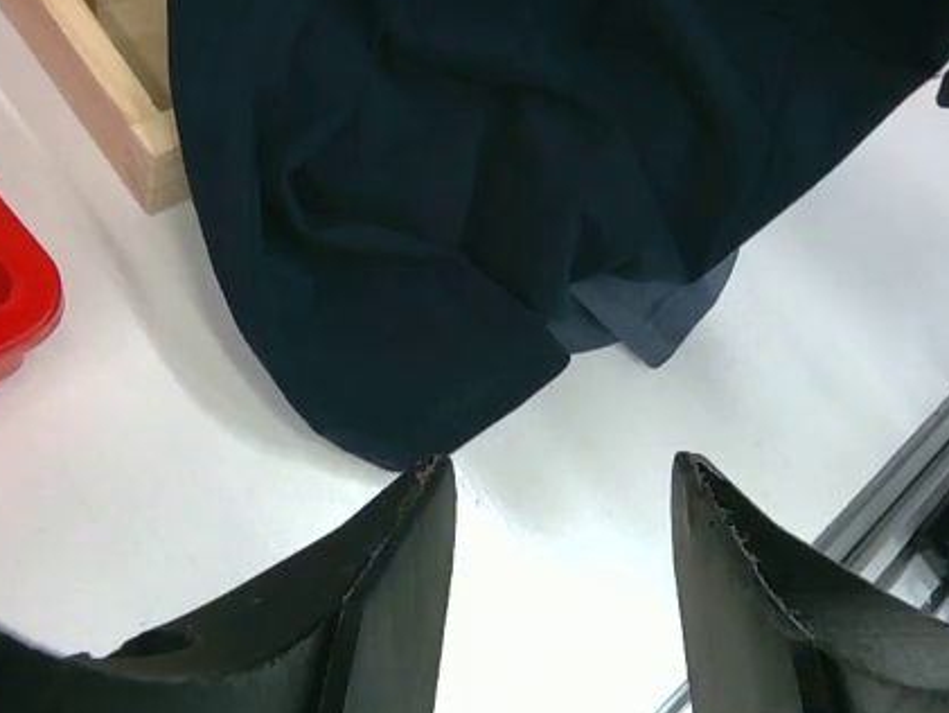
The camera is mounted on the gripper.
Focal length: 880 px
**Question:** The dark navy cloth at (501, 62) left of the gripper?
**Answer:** Yep.

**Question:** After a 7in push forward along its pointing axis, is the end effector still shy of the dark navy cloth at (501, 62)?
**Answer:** Yep.

